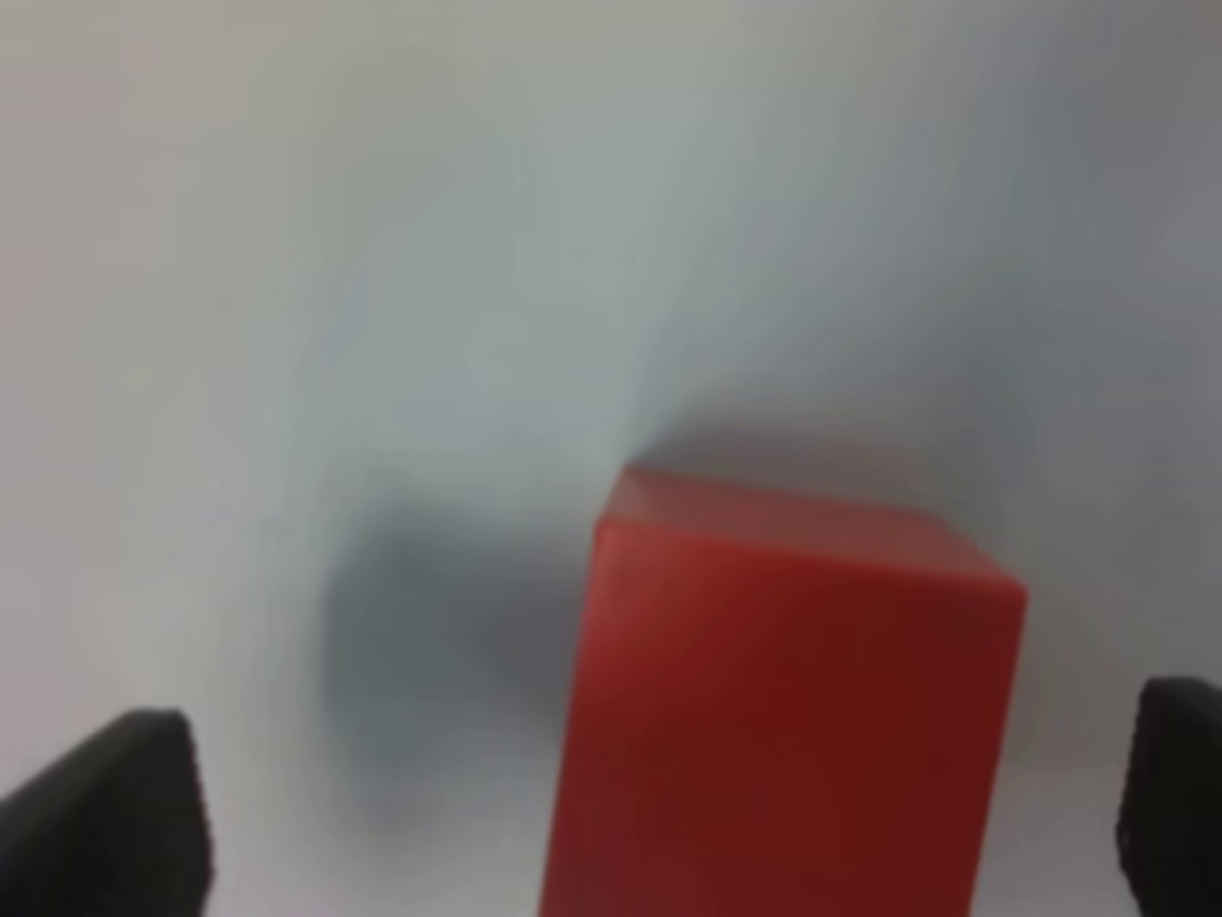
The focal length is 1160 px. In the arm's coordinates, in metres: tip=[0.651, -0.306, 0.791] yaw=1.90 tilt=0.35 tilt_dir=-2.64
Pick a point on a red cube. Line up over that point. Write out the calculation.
Red cube: pixel (785, 709)
Spot straight below the gripper: (639, 750)
Offset right in the picture ≈ 0.013 m
Offset up in the picture ≈ 0.008 m
Picture right, in the arm's axes = (cos(yaw), sin(yaw)) = (cos(1.90), sin(1.90)) = (-0.323, 0.946)
Picture up, in the arm's axes = (-sin(yaw), cos(yaw)) = (-0.946, -0.323)
Move = offset right × picture right + offset up × picture up = 0.013 × (-0.323, 0.946) + 0.008 × (-0.946, -0.323) = (-0.012, 0.010) m
Target = tip + move = (0.651, -0.306) + (-0.012, 0.010) = (0.639, -0.296) m
Length of the move = √((-0.012)² + 0.010²) = 0.016 m
Already lined up (within 0.02 m)? 0.016 < 0.02, so yes
